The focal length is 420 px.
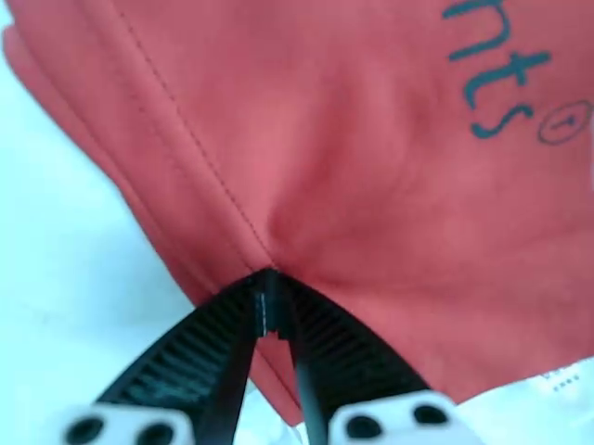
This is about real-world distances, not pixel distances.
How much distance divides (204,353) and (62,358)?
76 mm

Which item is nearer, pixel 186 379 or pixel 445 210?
pixel 186 379

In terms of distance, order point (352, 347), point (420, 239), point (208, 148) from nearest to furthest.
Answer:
point (352, 347)
point (208, 148)
point (420, 239)

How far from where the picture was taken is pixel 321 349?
9.6 cm

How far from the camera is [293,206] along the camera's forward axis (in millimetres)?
129

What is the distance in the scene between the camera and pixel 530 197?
0.144 m

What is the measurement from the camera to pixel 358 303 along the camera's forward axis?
15.1 centimetres

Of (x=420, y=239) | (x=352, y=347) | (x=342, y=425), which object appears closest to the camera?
(x=342, y=425)

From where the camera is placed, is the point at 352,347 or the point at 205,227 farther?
the point at 205,227

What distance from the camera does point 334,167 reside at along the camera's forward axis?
12.5 cm

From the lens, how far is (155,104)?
110 mm

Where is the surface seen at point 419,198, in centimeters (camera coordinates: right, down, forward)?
(4.0, -0.8, 13.6)

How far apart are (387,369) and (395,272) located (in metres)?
0.063

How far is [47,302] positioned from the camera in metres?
0.131

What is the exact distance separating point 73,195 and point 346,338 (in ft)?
0.278

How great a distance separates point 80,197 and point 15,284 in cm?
3.6

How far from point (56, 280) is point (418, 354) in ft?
0.421

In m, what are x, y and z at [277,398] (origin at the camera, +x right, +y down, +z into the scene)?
(-0.007, 0.064, 0.155)

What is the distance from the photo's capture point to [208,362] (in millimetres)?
91

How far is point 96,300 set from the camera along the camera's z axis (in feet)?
0.435

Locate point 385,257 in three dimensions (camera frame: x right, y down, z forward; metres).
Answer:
(0.031, 0.012, 0.145)

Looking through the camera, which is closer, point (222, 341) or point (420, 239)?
point (222, 341)

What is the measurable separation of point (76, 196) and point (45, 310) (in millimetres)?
41
